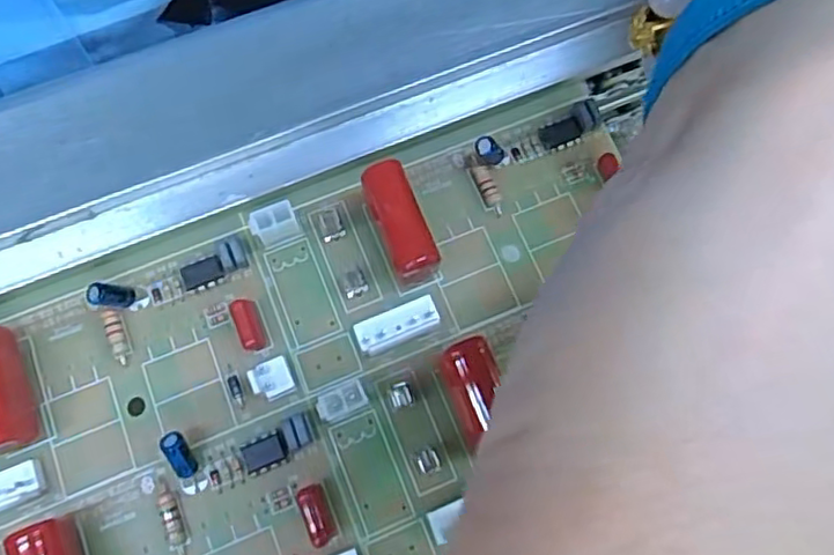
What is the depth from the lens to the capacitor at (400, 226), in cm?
16.4
